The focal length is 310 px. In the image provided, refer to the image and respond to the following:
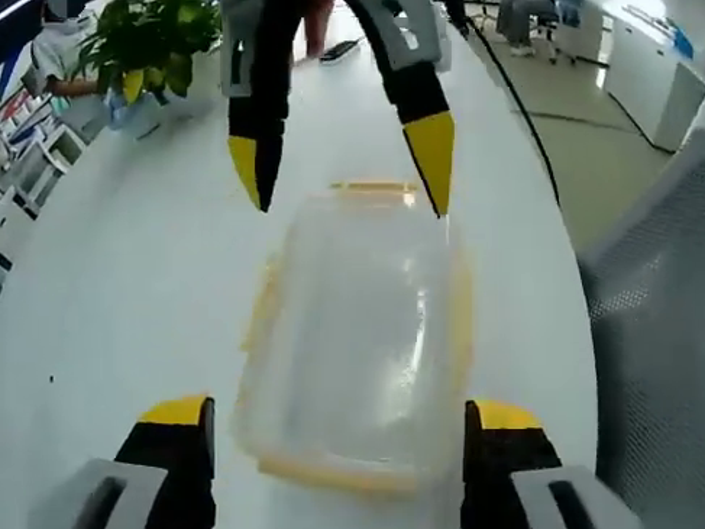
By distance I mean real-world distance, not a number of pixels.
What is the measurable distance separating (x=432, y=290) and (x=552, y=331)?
0.105 meters

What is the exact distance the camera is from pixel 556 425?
16.0cm

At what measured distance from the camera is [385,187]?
0.303 metres

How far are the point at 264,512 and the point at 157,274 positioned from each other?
0.273 meters

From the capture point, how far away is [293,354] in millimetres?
228

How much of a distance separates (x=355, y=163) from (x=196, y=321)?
0.237 m

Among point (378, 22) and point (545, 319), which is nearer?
point (378, 22)

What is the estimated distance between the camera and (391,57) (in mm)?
101

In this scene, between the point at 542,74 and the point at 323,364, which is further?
the point at 542,74

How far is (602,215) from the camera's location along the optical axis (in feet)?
3.742

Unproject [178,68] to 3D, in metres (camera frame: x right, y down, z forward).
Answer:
(-0.297, -0.336, 0.384)

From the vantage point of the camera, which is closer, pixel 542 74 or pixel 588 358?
pixel 588 358

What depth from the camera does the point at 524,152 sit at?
0.299 metres

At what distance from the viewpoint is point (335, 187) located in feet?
1.034

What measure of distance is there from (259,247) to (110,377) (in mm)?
231

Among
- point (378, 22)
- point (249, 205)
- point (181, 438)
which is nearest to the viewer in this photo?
point (181, 438)

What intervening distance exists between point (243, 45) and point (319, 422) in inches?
9.32

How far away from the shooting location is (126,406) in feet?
0.728

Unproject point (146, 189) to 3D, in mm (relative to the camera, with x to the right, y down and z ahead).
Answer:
(-339, -124, 413)

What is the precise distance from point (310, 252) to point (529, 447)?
236 millimetres

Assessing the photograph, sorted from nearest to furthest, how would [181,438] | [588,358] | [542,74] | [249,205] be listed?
[181,438] < [588,358] < [249,205] < [542,74]

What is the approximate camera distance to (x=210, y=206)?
1.126ft

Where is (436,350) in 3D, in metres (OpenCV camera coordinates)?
(0.061, 0.062, 0.210)
